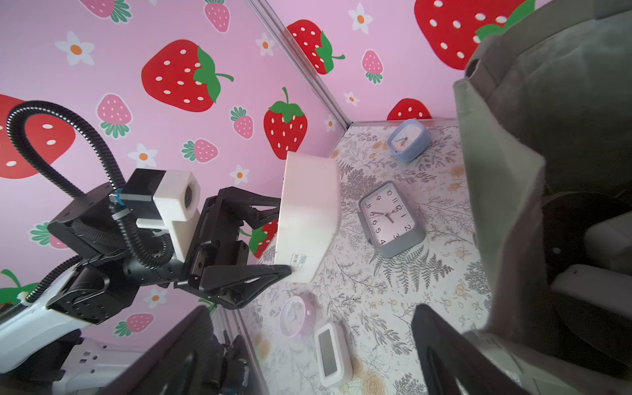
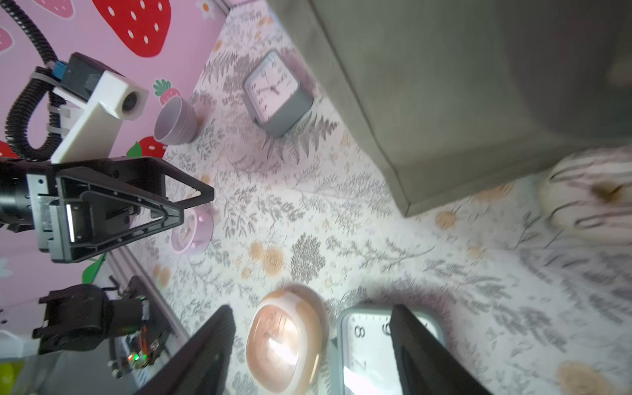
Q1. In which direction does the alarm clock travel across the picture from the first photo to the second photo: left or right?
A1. left

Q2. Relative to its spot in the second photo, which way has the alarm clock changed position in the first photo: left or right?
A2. right

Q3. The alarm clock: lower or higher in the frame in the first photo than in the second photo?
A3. lower

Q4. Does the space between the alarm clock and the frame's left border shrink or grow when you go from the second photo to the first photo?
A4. grow

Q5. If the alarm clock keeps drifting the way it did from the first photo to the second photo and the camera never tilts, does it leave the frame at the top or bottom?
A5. top

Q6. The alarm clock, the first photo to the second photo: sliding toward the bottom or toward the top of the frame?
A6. toward the top

